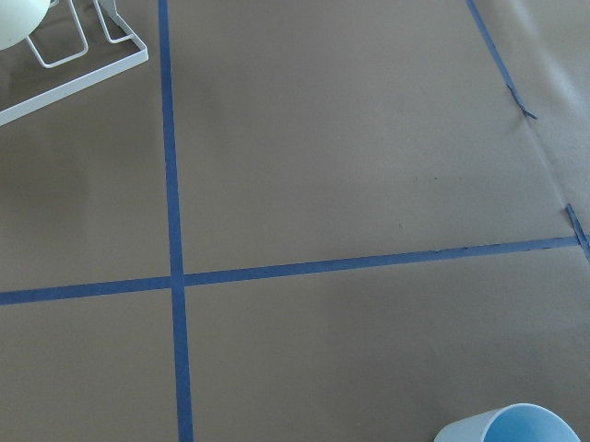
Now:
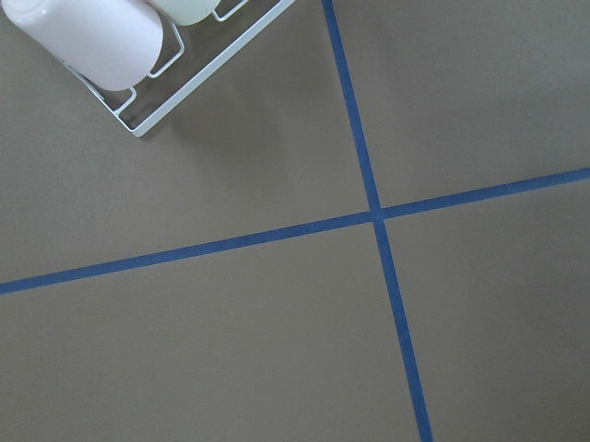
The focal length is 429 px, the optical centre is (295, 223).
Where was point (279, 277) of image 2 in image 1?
[44, 345]
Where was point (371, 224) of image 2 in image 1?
[169, 290]
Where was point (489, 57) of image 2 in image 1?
[311, 147]
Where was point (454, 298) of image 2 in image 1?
[249, 380]
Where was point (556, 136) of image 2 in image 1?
[364, 223]
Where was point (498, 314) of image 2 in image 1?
[294, 401]
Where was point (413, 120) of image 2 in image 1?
[232, 191]
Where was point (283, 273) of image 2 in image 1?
[50, 339]
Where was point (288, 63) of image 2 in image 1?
[112, 120]
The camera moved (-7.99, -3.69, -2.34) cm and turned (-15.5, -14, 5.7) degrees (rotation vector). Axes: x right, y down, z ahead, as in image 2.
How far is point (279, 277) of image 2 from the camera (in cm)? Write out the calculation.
Same point in image 1: (44, 345)
Lens distortion: small
With the camera's turn undone = (44, 345) rotated by (15.5, 14, -5.7) degrees = (182, 236)
Shift in x = 182 − 279 = -97 px
Pixels from centre = 182 − 295 = -113 px
Depth = (focal length × move right − pixels from centre × move ahead) ÷ shift = (429 × (-7.99) − (-113) × (-2.34)) ÷ (-97) = (-3427.71 − 264.42) ÷ (-97) = -3692.13 ÷ (-97) = 38.1 cm
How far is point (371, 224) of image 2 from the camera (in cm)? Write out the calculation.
Same point in image 1: (169, 290)
Lens distortion: small
With the camera's turn undone = (169, 290) rotated by (15.5, 14, -5.7) degrees = (279, 179)
Shift in x = 279 − 371 = -92 px
Pixels from centre = 279 − 295 = -16 px
Depth = (focal length × move right − pixels from centre × move ahead) ÷ shift = (429 × (-7.99) − (-16) × (-2.34)) ÷ (-92) = (-3427.71 − 37.44) ÷ (-92) = -3465.15 ÷ (-92) = 37.7 cm
